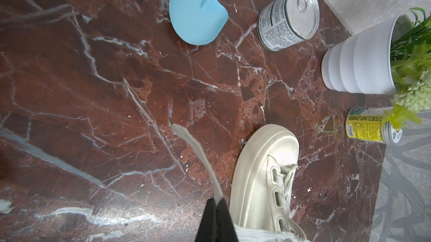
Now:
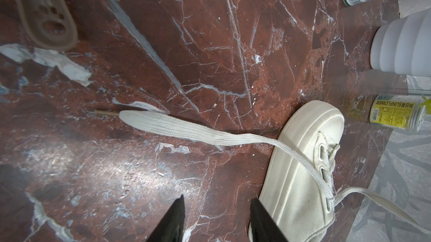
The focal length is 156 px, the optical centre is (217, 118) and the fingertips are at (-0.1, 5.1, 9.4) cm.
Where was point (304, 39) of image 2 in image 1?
[231, 97]
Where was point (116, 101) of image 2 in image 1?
[38, 215]
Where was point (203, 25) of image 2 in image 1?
[114, 127]
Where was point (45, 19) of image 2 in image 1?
out of view
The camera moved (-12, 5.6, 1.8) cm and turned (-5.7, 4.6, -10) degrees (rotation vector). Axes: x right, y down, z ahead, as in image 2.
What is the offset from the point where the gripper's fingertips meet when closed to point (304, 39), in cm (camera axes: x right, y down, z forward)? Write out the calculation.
Same point in image 1: (231, 97)
Lens distortion: small
With the camera's turn undone = (231, 97) rotated by (5.7, -4.6, 10) degrees = (223, 83)
Shift in x = 223 - 304 = -81 px
Pixels from centre = 223 - 217 = 6 px
Depth = (focal length · move right - pixels from centre · move ahead) / shift = (156 · (-12) - 6 · 1.8) / (-81) = (-1872 - 10.8) / (-81) = -1882.8 / (-81) = 23.2 cm
Right of the camera ≈ 13.0 cm
Down from the camera ≈ -11.1 cm
Offset = (right, down, depth) - fingertips = (13.0, -11.1, 23.2) - (-0.1, 5.1, 9.4) = (13.1, -16.2, 13.8) cm
If I closed now, would that point be between the fingertips? no
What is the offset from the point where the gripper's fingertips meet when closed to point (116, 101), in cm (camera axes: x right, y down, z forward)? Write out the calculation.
Same point in image 1: (38, 215)
Lens distortion: small
With the camera's turn undone = (38, 215) rotated by (5.7, -4.6, 10) degrees = (2, 169)
Shift in x = 2 - 116 = -114 px
Pixels from centre = 2 - 217 = -215 px
Depth = (focal length · move right - pixels from centre · move ahead) / shift = (156 · (-12) - (-215) · 1.8) / (-114) = (-1872 - (-387)) / (-114) = -1485 / (-114) = 13.0 cm
Right of the camera = (x - centre x) · depth / focal length = (116 - 217) · 13.0 / 156 = -8.4 cm
Down from the camera = (y - centre y) · depth / focal length = (101 - 118) · 13.0 / 156 = -1.4 cm
Offset = (right, down, depth) - fingertips = (-8.4, -1.4, 13.0) - (-0.1, 5.1, 9.4) = (-8.3, -6.5, 3.6) cm
If I closed now, would that point be between the fingertips? no
